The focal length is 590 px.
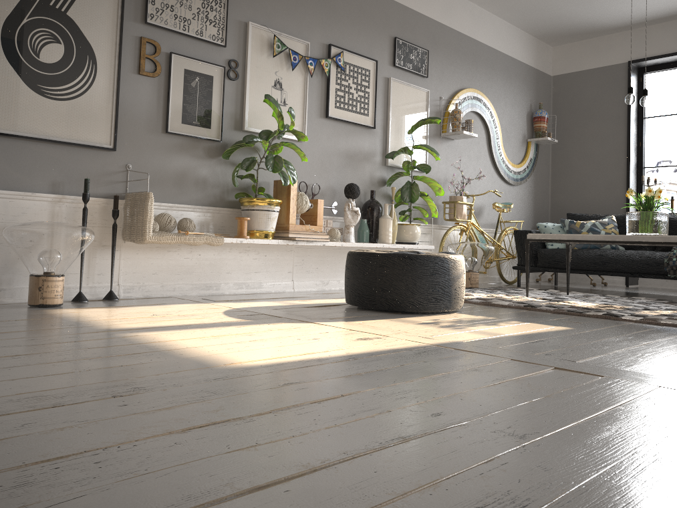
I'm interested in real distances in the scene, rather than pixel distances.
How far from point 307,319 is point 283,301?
856 millimetres

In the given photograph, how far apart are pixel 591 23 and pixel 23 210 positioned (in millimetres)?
6204

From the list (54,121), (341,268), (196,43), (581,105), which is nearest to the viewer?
(54,121)

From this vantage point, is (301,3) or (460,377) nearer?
(460,377)

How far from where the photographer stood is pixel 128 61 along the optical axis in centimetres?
357

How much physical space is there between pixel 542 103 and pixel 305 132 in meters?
3.78

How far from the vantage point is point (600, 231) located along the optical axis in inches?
224

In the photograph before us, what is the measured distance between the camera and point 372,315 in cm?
323

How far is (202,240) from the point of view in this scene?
12.0 feet

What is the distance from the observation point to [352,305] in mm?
3506

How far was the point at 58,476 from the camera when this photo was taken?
955mm

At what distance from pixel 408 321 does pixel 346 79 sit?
2579 millimetres

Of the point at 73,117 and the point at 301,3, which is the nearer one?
the point at 73,117

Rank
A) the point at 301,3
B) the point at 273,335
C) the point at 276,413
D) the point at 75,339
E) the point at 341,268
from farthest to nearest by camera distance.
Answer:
the point at 341,268
the point at 301,3
the point at 273,335
the point at 75,339
the point at 276,413

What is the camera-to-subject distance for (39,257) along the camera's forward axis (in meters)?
2.94

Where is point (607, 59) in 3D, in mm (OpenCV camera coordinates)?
(3232, -2335, 6954)

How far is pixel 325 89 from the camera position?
4.72m

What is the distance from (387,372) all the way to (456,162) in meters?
4.27

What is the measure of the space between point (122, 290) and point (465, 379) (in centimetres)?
251

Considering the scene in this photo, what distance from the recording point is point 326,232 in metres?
4.66

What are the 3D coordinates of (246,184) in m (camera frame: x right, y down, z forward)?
(-0.66, -0.50, 4.23)

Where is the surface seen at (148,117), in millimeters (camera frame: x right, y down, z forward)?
(-1202, -858, 3682)

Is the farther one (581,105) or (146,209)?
(581,105)
